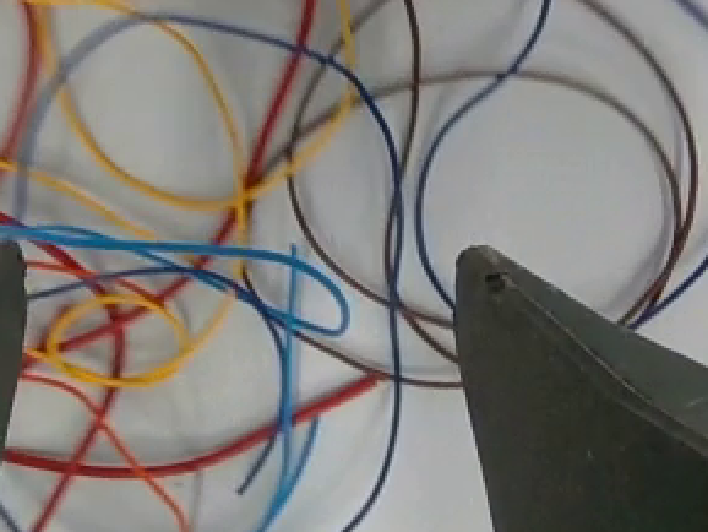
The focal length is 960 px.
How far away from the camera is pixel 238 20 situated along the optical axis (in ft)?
0.832

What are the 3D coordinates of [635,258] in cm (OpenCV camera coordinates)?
(7.5, -0.3, 26.9)

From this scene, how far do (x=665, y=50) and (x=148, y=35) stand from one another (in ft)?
0.452

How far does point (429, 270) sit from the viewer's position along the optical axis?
0.270 metres

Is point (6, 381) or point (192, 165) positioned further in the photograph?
point (192, 165)

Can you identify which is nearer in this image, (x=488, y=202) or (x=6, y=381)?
(x=6, y=381)

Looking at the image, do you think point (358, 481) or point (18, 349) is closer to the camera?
point (18, 349)

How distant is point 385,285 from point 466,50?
0.068m

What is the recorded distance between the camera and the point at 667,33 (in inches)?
10.09

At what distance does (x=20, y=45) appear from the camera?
0.254m

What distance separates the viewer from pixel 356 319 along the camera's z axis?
273mm

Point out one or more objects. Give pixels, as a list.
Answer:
- cables [187, 128]

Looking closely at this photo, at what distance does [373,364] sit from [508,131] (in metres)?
0.074

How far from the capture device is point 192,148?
26.1cm

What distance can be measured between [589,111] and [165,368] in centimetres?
13.7

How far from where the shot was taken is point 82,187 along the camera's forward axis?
26.3cm

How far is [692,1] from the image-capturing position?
25.4 cm

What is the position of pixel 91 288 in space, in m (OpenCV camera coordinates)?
(-0.075, 0.006, 0.268)
